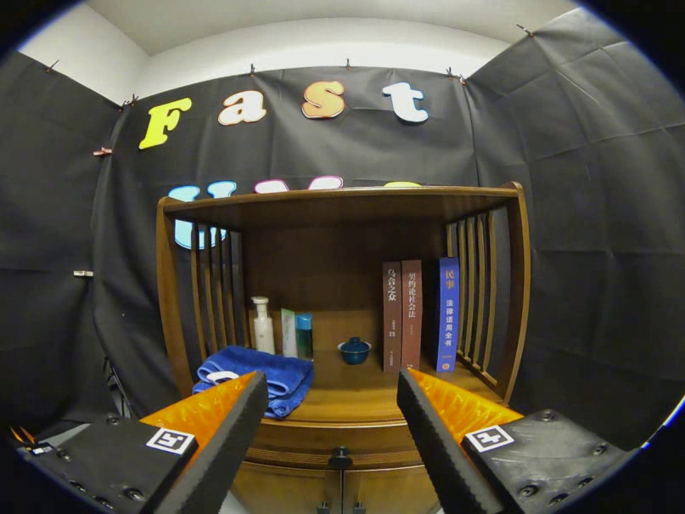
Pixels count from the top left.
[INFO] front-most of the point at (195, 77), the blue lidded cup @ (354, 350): The blue lidded cup @ (354, 350).
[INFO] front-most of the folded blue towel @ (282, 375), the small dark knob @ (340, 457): The small dark knob.
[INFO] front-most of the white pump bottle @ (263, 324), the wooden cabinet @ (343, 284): The white pump bottle.
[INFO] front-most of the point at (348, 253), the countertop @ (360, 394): The countertop @ (360, 394).
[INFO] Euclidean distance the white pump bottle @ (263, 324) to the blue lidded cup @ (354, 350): 21.3 centimetres.
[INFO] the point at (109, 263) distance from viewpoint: 96.4 centimetres.
